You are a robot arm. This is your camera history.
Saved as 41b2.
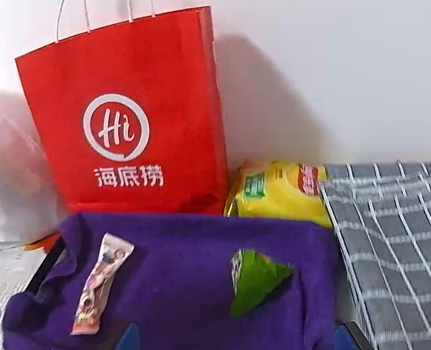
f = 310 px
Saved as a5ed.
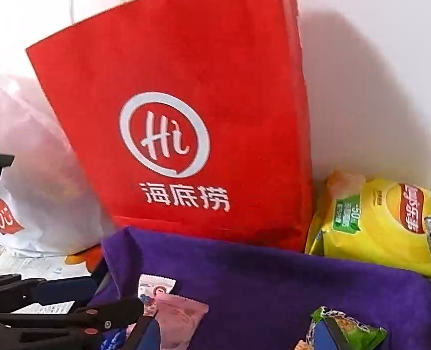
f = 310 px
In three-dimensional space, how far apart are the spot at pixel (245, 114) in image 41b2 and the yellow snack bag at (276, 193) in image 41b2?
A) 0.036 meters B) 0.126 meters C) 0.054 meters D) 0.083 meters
B)
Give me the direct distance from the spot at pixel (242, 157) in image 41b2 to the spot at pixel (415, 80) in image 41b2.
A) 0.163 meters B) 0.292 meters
B)
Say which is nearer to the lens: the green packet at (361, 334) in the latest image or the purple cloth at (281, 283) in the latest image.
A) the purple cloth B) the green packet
B)
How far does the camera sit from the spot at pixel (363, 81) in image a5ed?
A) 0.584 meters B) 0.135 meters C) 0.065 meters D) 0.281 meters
D)
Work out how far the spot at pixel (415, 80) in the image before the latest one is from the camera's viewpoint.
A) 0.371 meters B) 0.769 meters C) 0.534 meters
A)
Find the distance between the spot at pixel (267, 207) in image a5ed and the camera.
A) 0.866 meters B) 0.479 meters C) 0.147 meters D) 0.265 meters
D)
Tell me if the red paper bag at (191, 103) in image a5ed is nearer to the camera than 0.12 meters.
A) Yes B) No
B)
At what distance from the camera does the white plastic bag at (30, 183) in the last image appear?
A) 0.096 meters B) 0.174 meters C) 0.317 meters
C)
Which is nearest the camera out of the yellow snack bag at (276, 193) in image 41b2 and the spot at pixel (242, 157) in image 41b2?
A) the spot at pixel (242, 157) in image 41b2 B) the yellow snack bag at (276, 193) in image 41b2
B)
